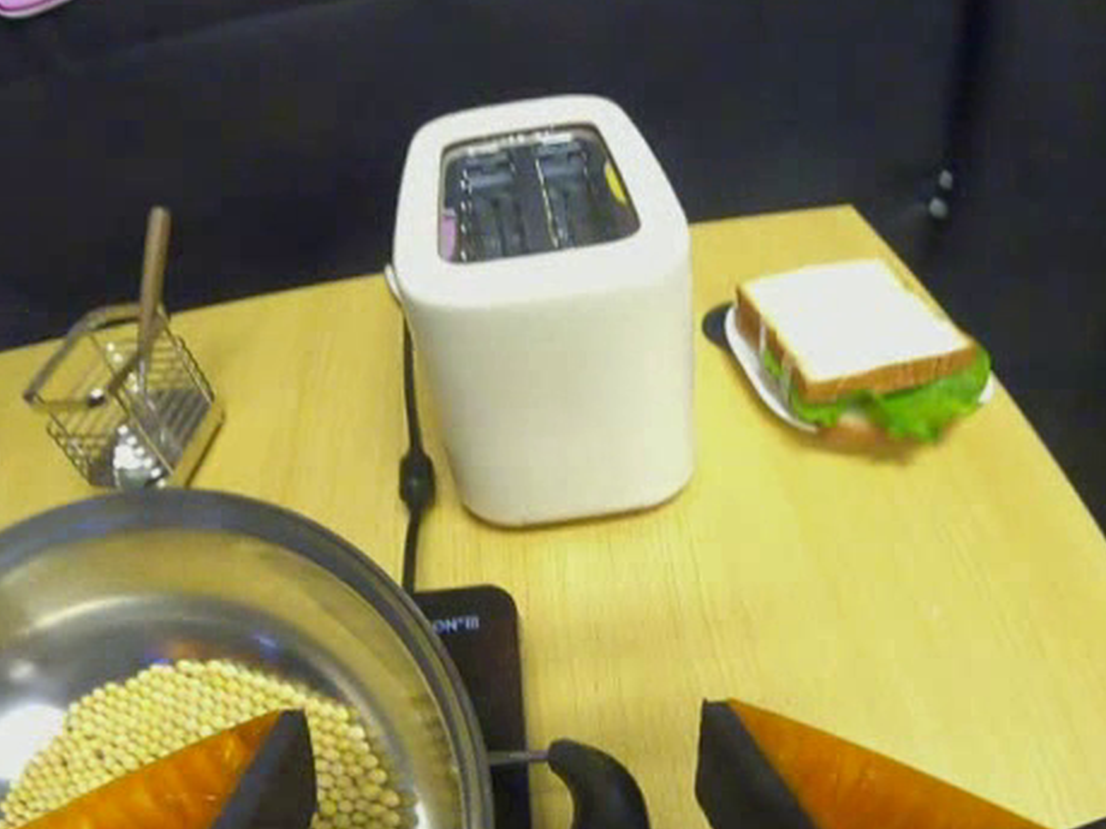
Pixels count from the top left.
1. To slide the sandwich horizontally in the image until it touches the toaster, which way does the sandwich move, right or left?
left
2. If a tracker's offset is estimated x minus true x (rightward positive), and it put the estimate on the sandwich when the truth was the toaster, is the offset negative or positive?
positive
